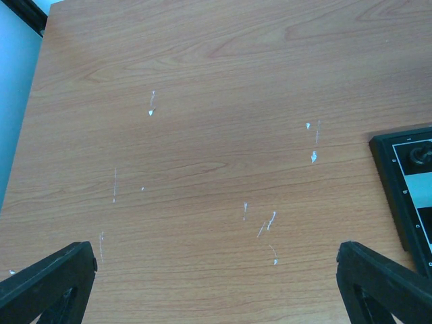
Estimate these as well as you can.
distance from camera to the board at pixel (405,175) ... 24.9 centimetres
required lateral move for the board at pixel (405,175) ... right
